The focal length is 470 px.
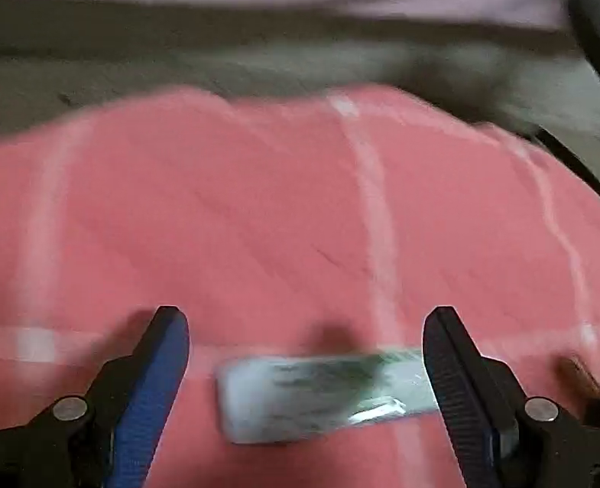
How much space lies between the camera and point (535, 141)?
111.4 centimetres

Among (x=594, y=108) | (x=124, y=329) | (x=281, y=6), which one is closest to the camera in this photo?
(x=124, y=329)

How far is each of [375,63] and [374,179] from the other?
3.225ft

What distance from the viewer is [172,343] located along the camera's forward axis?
104 mm

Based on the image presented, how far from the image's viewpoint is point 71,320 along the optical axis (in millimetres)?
106

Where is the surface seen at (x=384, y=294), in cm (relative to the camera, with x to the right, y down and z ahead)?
(2.5, 1.6, 14.1)

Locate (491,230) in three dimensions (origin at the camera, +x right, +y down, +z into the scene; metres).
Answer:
(0.072, -0.004, 0.169)

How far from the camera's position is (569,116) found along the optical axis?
4.202 feet

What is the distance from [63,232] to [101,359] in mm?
37

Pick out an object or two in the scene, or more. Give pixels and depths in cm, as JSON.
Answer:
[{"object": "flat white wrapper", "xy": [326, 397], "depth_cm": 11.9}]

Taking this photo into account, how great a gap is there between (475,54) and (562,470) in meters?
1.19

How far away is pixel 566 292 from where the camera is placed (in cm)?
17.1

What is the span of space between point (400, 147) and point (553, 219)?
8.4 cm

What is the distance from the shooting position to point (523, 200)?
0.19 meters

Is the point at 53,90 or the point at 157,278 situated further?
the point at 53,90

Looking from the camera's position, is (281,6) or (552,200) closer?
(552,200)

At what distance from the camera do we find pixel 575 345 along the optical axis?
16.0cm

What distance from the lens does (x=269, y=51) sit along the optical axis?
0.96m
